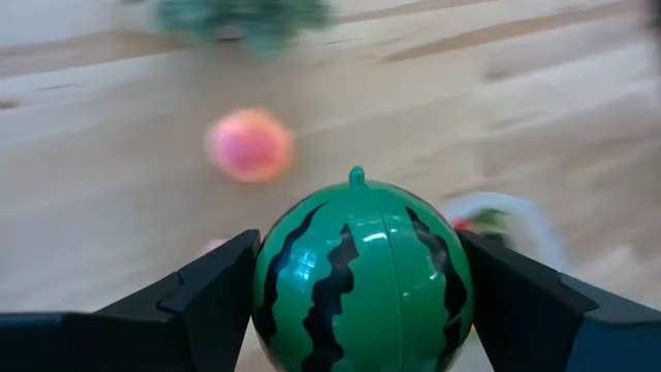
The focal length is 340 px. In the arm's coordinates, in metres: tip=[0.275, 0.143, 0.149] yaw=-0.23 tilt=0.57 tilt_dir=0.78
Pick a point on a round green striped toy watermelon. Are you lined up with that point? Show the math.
Round green striped toy watermelon: at (364, 292)
Where the gripper would land: (364, 247)
Error right in the image ≈ -0.014 m
Error up in the image ≈ -0.009 m
Image right, in the arm's axes = (cos(yaw), sin(yaw)) = (cos(-0.23), sin(-0.23)) = (0.974, -0.228)
Image up, in the arm's axes = (-sin(yaw), cos(yaw)) = (0.228, 0.974)
Move = error right * image right + error up * image up = -0.014 * (0.974, -0.228) + (-0.009) * (0.228, 0.974) = (-0.016, -0.006) m
Goal = tip + move = (0.275, 0.143) + (-0.016, -0.006) = (0.259, 0.137) m
Length of the move = sqrt((-0.016)^2 + (-0.006)^2) = 0.017 m
Lined up (within 0.02 m)? 0.017 < 0.02, so yes
